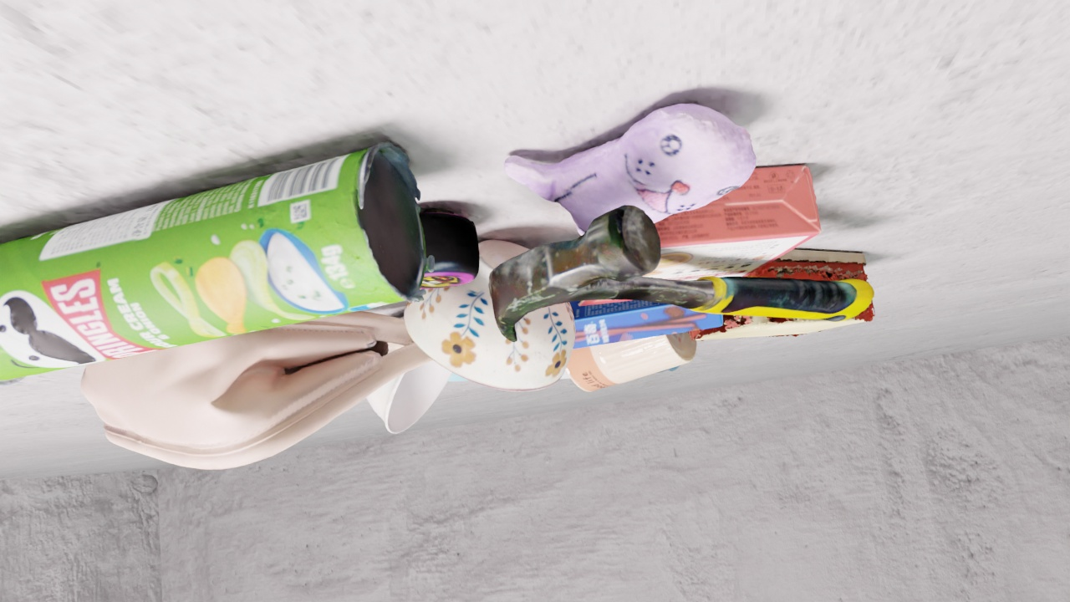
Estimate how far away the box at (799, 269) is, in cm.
67.7
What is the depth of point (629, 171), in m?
0.338
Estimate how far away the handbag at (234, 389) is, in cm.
54.1
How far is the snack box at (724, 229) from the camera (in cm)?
47.8
